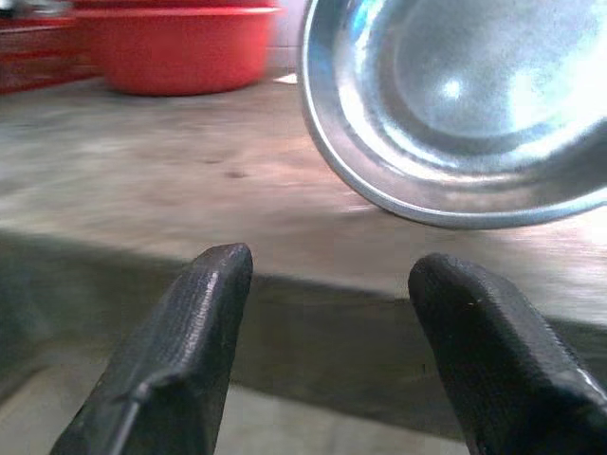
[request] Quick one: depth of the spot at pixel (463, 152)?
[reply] 16.5 cm
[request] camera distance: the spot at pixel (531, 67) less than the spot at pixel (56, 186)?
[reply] yes
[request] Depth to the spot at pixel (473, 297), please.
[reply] 7.3 cm
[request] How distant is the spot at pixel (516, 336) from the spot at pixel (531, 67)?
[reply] 13.4 cm
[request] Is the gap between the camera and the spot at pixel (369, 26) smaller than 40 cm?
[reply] yes
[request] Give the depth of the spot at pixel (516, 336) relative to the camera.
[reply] 6.2 cm
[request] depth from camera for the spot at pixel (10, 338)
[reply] 20.0 cm
